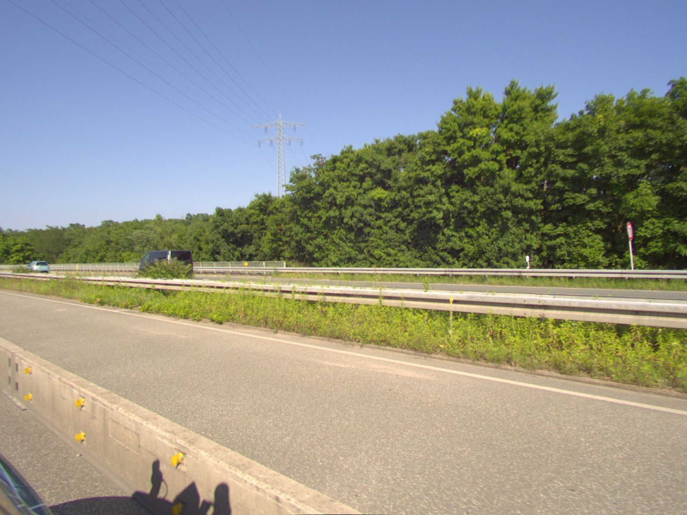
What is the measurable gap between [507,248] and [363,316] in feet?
56.5

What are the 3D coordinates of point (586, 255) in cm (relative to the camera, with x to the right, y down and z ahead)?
(1230, -12, 2176)

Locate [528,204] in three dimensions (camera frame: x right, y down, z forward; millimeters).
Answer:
(9562, -2656, 22197)

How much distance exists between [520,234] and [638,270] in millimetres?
6564

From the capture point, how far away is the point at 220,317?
10.2 meters

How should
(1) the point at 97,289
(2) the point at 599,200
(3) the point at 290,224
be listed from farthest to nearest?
(3) the point at 290,224, (2) the point at 599,200, (1) the point at 97,289

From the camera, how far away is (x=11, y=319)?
1175 centimetres

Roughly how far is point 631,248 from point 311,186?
20.5 metres

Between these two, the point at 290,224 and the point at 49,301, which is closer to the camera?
the point at 49,301

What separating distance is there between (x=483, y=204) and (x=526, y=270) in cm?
495

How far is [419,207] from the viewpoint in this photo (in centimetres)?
2759

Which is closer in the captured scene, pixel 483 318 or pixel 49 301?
pixel 483 318

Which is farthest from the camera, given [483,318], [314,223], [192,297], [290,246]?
[290,246]

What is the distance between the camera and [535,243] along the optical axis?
22.4 metres

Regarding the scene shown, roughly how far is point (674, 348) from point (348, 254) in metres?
26.2

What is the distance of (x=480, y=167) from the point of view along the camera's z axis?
23.4 m

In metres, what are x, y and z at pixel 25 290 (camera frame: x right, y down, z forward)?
(-16.81, 1.71, 22.61)

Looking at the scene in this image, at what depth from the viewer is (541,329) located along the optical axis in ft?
21.2

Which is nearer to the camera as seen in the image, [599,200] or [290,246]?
[599,200]

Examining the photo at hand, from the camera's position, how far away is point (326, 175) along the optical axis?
3045 cm

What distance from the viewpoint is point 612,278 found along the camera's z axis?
21.3 m

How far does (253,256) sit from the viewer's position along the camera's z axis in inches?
1694

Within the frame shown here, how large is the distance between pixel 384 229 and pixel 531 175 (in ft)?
32.3
